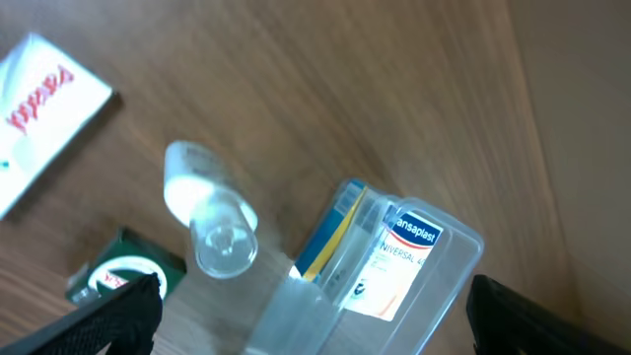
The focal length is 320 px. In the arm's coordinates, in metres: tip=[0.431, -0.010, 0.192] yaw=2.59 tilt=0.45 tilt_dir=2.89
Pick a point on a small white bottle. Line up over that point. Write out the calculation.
Small white bottle: pixel (207, 205)
Where the gripper would land: (214, 146)
Gap right in the picture ≈ -0.019 m
Gap up in the picture ≈ -0.008 m
Picture right, in the arm's axes = (cos(yaw), sin(yaw)) = (cos(2.59), sin(2.59)) = (-0.852, 0.524)
Picture up, in the arm's axes = (-sin(yaw), cos(yaw)) = (-0.524, -0.852)
Move = gap right * picture right + gap up * picture up = -0.019 * (-0.852, 0.524) + (-0.008) * (-0.524, -0.852) = (0.020, -0.003) m
Target = tip + move = (0.431, -0.010) + (0.020, -0.003) = (0.451, -0.013) m
Distance to move = sqrt(0.020^2 + (-0.003)^2) = 0.02022 m
Already lined up (within 0.02 m)? 0.02022 >= 0.02, so no
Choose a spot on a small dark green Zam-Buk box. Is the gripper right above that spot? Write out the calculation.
Small dark green Zam-Buk box: pixel (132, 257)
Where the gripper would land: (214, 146)
Gap right in the picture ≈ -0.073 m
Gap up in the picture ≈ -0.078 m
Picture right, in the arm's axes = (cos(yaw), sin(yaw)) = (cos(2.59), sin(2.59)) = (-0.852, 0.524)
Picture up, in the arm's axes = (-sin(yaw), cos(yaw)) = (-0.524, -0.852)
Move = gap right * picture right + gap up * picture up = -0.073 * (-0.852, 0.524) + (-0.078) * (-0.524, -0.852) = (0.103, 0.028) m
Target = tip + move = (0.431, -0.010) + (0.103, 0.028) = (0.534, 0.018) m
Distance to move = sqrt(0.103^2 + 0.028^2) = 0.107 m
Lined up (within 0.02 m)? 0.107 >= 0.02, so no
